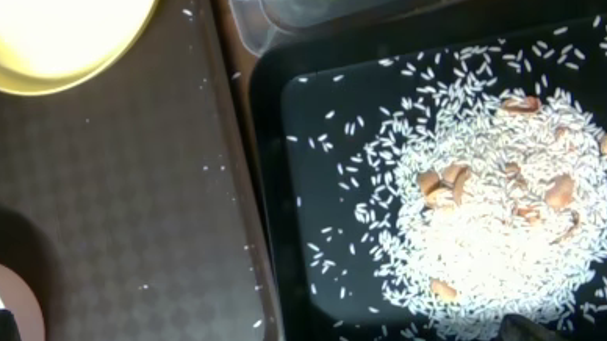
**Can you see the rice? Reply YES or NO.**
YES

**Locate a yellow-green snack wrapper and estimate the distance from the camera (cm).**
No yellow-green snack wrapper in view, so I can't say.

